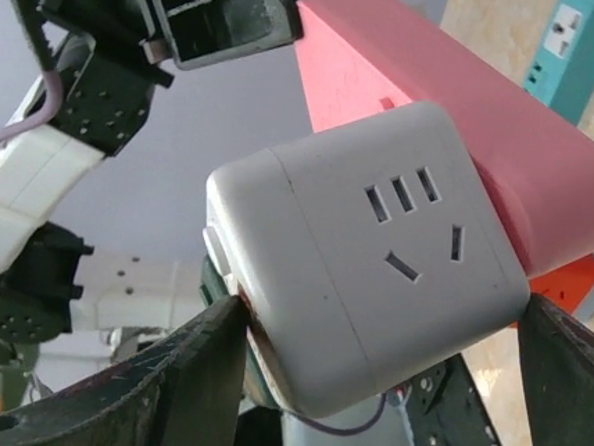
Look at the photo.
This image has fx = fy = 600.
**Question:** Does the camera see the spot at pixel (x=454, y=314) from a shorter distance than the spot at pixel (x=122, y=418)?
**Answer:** No.

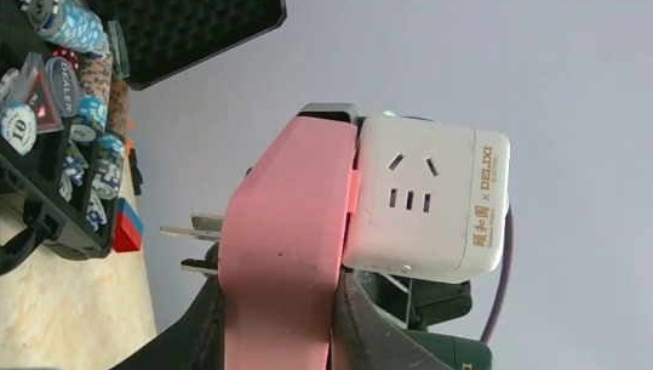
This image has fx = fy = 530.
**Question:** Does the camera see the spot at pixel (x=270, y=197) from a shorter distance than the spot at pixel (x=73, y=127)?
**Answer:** Yes.

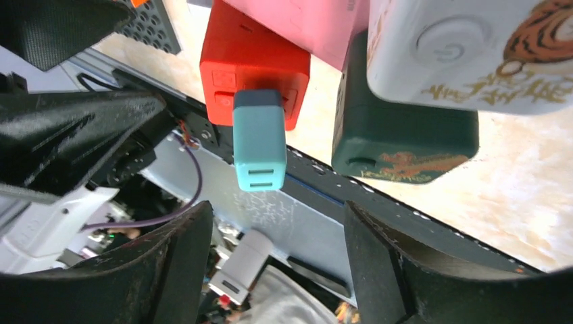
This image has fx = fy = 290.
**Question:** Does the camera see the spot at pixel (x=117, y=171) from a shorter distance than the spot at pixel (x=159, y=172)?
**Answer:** Yes.

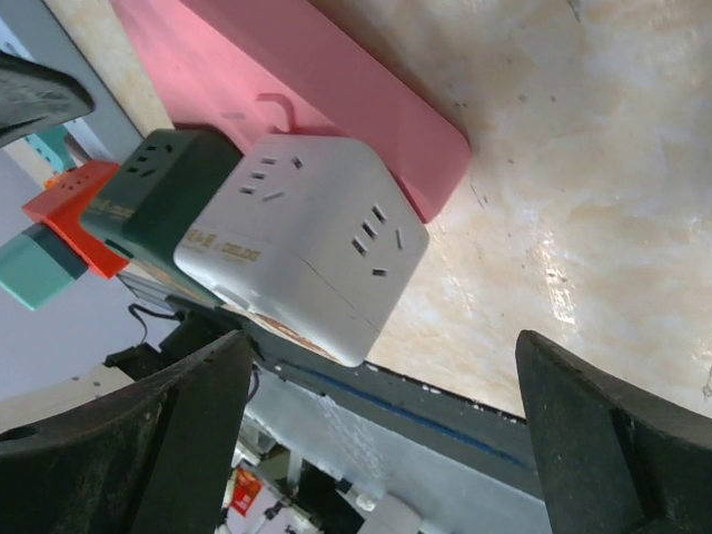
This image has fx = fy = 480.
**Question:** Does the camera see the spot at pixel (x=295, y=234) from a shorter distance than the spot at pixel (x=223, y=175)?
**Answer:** Yes.

